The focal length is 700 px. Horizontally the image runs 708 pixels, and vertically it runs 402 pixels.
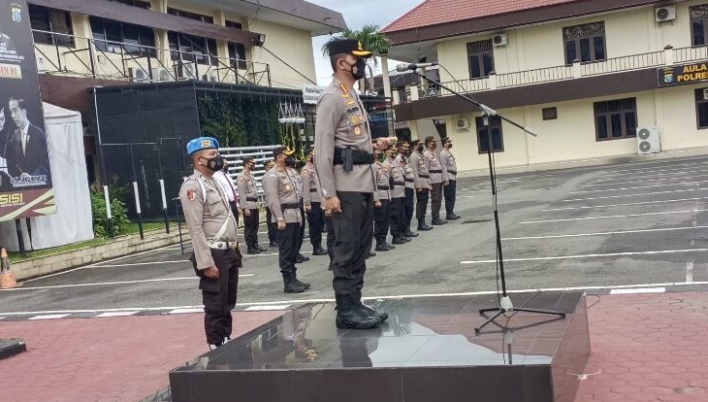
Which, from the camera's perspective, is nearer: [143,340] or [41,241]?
[143,340]

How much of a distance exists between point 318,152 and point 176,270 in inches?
323

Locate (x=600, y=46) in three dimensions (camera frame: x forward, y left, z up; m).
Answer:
(30.49, -10.80, 6.77)

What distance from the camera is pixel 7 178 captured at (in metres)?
12.9

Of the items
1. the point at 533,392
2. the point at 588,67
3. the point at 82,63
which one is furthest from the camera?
the point at 588,67

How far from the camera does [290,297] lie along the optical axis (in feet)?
29.2

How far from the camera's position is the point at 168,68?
23107 mm

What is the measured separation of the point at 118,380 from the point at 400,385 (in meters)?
3.18

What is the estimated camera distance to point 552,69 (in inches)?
1225

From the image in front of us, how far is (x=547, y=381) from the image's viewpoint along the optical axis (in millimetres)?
3637

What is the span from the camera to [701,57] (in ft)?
94.8

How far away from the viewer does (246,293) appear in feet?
31.4

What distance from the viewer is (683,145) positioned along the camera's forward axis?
2982cm

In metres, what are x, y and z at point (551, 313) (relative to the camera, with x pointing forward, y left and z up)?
(4.77, -1.35, -0.77)

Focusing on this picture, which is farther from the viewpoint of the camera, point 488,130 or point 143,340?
point 143,340

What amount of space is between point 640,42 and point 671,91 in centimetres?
248

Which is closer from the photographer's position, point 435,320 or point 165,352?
point 435,320

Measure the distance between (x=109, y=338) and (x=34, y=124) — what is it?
747 centimetres

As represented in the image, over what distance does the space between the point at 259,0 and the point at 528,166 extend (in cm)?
1377

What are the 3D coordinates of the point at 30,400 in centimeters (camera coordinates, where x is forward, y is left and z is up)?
(576, 268, -165)

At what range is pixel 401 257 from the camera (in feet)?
36.8

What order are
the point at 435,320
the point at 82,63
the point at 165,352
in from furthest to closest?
the point at 82,63
the point at 165,352
the point at 435,320

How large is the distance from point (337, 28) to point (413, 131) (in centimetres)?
633
